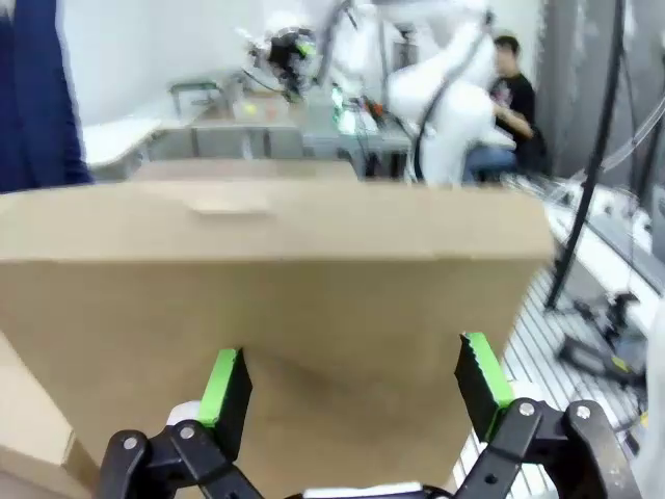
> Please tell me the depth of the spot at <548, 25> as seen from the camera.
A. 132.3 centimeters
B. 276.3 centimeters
B. 276.3 centimeters
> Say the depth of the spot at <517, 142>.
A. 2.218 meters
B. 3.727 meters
A. 2.218 meters
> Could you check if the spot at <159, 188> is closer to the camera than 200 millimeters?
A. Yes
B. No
A. Yes
